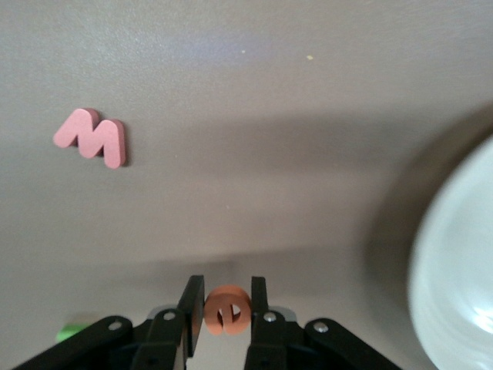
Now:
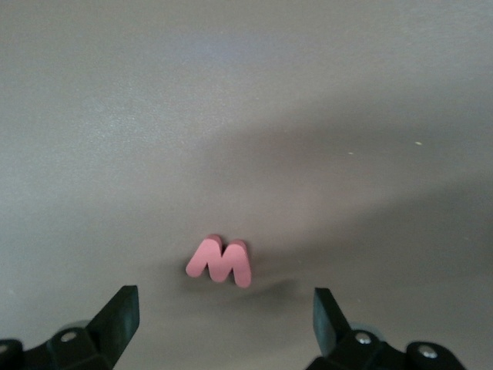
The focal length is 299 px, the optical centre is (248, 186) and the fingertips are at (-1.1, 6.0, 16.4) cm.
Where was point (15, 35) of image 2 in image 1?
out of view
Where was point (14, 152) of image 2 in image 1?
out of view
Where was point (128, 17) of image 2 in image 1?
out of view
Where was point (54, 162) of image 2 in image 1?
out of view
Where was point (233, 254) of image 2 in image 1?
[105, 131]
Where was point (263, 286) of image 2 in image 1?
[135, 172]
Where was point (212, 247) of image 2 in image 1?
[84, 118]
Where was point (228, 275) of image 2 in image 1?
[97, 152]
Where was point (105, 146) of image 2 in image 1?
out of view
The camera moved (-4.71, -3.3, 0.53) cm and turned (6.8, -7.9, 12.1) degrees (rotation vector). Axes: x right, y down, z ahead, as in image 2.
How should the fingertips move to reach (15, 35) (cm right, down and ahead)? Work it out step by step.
Same point in image 1: out of view, so can't triangulate
Depth ~ 15.6 cm
Right of the camera = (x - centre x) * depth / focal length = (15 - 248) * 15.6 / 299 = -12.2 cm
Down from the camera = (y - centre y) * depth / focal length = (35 - 186) * 15.6 / 299 = -7.9 cm
Offset = (right, down, depth) - fingertips = (-12.2, -7.9, 15.6) - (-1.1, 6.0, 16.4) = (-11.1, -13.9, -0.8) cm
Between the fingers? no
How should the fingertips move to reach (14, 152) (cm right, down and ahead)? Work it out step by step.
Same point in image 1: out of view, so can't triangulate
Depth ~ 16.9 cm
Right of the camera ~ -13.4 cm
Down from the camera ~ -1.9 cm
Offset = (right, down, depth) - fingertips = (-13.4, -1.9, 16.9) - (-1.1, 6.0, 16.4) = (-12.3, -7.9, 0.5) cm
Between the fingers? no
